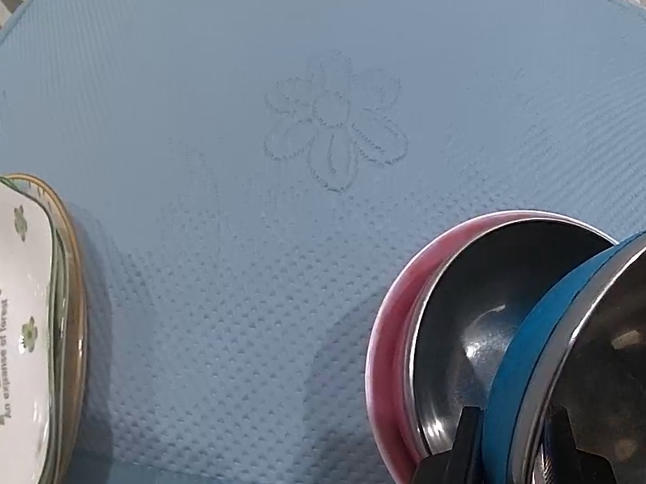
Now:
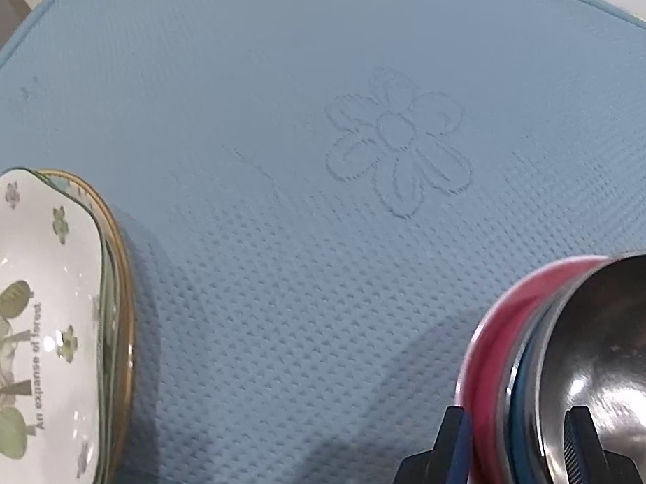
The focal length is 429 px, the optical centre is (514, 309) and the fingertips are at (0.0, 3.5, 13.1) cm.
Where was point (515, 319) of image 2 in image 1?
[426, 280]
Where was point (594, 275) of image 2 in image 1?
[494, 232]
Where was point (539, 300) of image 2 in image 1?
[448, 258]
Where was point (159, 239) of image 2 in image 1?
[110, 230]
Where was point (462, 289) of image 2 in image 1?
[396, 258]
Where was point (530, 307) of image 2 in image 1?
[437, 267]
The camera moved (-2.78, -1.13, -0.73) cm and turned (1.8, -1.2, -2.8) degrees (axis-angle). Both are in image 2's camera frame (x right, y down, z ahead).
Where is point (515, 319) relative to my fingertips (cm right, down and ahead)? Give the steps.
In image 1: (426, 280)
Lens distortion: small
With the camera's turn undone = (426, 280) rotated by (-1.8, 1.2, 2.8) degrees = (437, 290)
Shift in x = 437 - 515 = -78 px
Pixels from centre = 437 - 514 = -77 px
Depth = (focal length * move right - pixels from centre * move ahead) / shift = (429 * (-2.78) - (-77) * (-0.73)) / (-78) = (-1192.62 - 56.21) / (-78) = -1248.83 / (-78) = 16.0 cm
Right of the camera = (x - centre x) * depth / focal length = (515 - 514) * 16.0 / 429 = 0.0 cm
Down from the camera = (y - centre y) * depth / focal length = (319 - 309) * 16.0 / 429 = 0.4 cm
From the fingertips = (right, down, depth) - fingertips = (0.0, 0.4, 16.0) - (0.0, 3.5, 13.1) = (0.0, -3.1, 2.9) cm
Between the fingers? no
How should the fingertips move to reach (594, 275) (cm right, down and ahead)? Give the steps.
In image 1: (494, 232)
Lens distortion: small
With the camera's turn undone = (494, 232) rotated by (-1.8, 1.2, 2.8) degrees = (507, 245)
Shift in x = 507 - 594 = -87 px
Pixels from centre = 507 - 514 = -7 px
Depth = (focal length * move right - pixels from centre * move ahead) / shift = (429 * (-2.78) - (-7) * (-0.73)) / (-87) = (-1192.62 - 5.11) / (-87) = -1197.73 / (-87) = 13.8 cm
Right of the camera = (x - centre x) * depth / focal length = (594 - 514) * 13.8 / 429 = 2.6 cm
Down from the camera = (y - centre y) * depth / focal length = (275 - 309) * 13.8 / 429 = -1.1 cm
From the fingertips = (right, down, depth) - fingertips = (2.6, -1.1, 13.8) - (0.0, 3.5, 13.1) = (2.6, -4.6, 0.7) cm
Between the fingers? no
